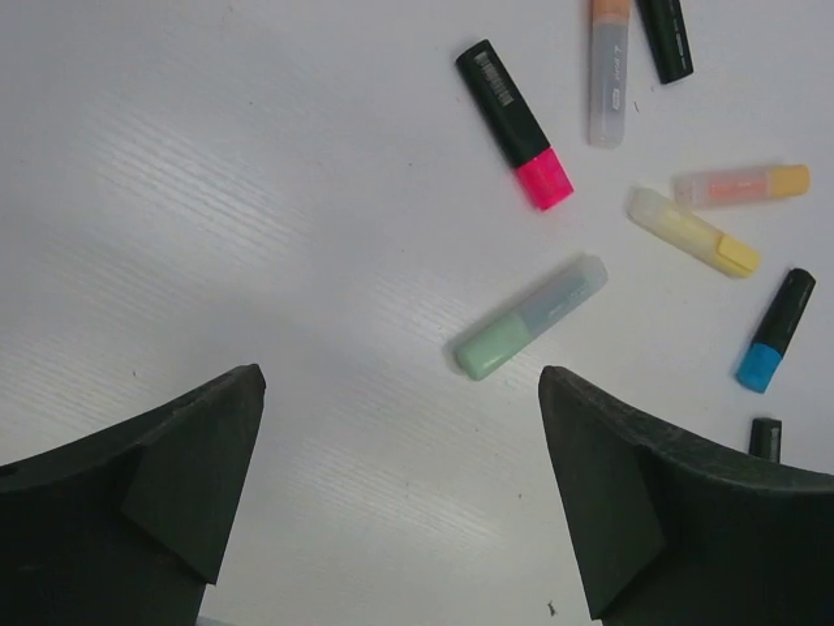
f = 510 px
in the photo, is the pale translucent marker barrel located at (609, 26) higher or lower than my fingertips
Higher.
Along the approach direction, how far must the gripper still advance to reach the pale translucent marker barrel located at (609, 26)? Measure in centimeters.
25.9 centimetres.
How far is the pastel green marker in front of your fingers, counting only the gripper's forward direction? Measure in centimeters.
11.8 centimetres.
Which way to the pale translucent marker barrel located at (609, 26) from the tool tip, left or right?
Right.
